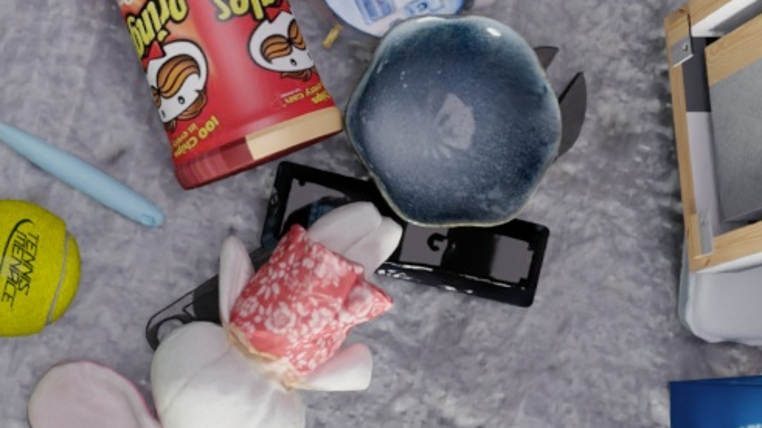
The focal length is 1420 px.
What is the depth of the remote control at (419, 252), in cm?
73.1
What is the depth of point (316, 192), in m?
0.737
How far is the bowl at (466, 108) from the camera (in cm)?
71.5
